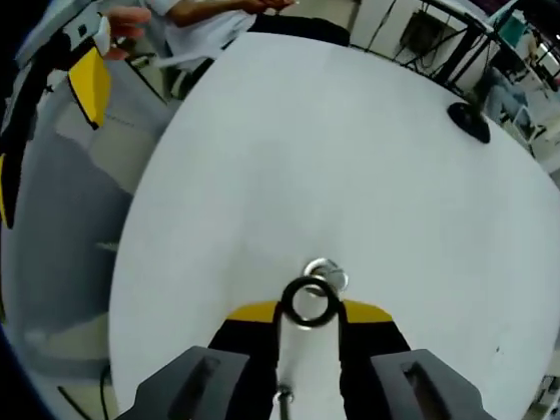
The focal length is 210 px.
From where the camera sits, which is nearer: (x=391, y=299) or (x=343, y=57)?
(x=391, y=299)

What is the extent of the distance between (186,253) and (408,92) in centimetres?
38.7

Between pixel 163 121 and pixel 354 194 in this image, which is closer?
pixel 354 194

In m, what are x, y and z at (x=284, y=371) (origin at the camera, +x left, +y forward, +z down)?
(0.001, 0.168, 0.161)

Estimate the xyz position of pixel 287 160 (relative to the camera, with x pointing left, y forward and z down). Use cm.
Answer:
(-0.7, 22.6, -5.3)

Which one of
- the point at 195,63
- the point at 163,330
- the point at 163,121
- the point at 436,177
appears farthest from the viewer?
the point at 195,63

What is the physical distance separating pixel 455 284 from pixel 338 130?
9.60 inches

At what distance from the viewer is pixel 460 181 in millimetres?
219

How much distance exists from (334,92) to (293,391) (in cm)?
36.9

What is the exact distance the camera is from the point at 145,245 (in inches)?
8.01

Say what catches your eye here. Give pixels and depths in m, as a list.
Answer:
- washer (308,302): 0.188 m

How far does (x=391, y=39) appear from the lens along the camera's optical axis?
1.208 m

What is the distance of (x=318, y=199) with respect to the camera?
21.4 centimetres

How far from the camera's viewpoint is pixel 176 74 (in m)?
0.672

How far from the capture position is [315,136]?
9.23 inches

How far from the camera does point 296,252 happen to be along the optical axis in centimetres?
20.1

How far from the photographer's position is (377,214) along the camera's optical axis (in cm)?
20.9

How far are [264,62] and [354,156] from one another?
0.209 metres
